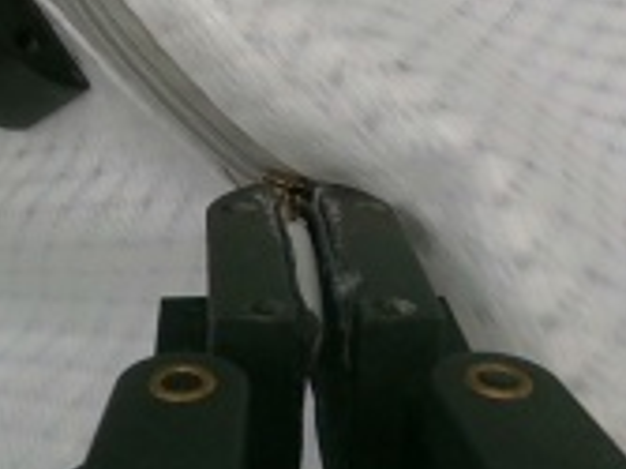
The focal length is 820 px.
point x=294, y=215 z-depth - 4.1 in.
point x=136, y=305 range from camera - 5.4 in.
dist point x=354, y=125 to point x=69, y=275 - 2.6 in.
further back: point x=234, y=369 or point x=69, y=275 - Point x=69, y=275.
